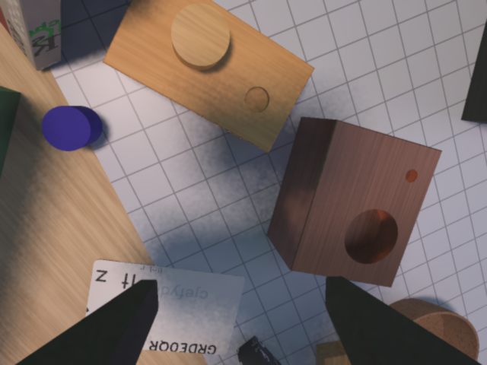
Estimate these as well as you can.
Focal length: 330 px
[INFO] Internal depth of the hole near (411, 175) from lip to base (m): 0.005 m
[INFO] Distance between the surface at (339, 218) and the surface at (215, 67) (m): 0.086 m
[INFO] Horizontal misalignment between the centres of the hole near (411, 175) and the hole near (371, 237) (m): 0.034 m
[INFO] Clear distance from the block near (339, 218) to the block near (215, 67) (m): 0.018 m
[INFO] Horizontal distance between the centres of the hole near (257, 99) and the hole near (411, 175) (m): 0.080 m
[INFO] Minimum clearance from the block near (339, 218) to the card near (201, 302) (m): 0.029 m
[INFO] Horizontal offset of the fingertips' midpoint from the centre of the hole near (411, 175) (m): 0.091 m
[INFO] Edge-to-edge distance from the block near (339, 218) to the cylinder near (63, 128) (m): 0.100 m
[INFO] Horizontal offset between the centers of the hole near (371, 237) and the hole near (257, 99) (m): 0.084 m
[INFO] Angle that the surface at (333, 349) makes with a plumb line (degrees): 0°
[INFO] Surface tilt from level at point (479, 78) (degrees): 90°
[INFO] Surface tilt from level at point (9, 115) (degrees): 90°
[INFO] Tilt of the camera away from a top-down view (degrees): 17°
